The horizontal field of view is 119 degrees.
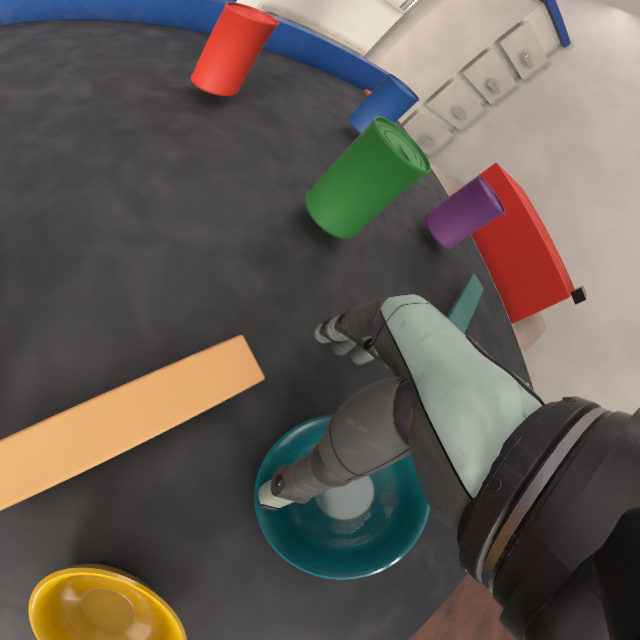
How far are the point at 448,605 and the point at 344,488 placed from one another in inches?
84.38

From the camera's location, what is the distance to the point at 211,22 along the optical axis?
1.098 feet

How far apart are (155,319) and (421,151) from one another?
0.25m

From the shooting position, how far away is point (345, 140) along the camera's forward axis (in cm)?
41.4

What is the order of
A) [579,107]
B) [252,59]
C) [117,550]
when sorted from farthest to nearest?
[579,107] → [252,59] → [117,550]

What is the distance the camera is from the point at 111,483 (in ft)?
0.41

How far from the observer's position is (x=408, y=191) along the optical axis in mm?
461

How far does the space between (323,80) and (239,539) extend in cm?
71.3

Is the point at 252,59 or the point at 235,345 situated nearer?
the point at 235,345

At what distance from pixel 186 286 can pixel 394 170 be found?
0.559ft

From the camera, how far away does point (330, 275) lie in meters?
0.28

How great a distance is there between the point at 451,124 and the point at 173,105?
2231 mm

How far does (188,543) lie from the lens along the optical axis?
0.439 feet

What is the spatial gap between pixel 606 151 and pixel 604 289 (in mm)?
838

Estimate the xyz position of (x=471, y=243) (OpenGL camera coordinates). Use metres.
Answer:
(0.297, 0.150, -0.543)

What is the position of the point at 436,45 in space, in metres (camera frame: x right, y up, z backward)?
(0.750, 1.767, -1.323)

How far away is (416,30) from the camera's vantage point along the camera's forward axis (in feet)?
4.53

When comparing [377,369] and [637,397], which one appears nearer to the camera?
[377,369]

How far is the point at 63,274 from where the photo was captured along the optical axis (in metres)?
0.15

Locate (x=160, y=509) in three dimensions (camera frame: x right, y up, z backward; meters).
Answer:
(-0.090, -0.107, -0.135)

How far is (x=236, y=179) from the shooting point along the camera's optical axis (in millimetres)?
260

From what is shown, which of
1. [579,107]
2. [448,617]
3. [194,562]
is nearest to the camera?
[194,562]
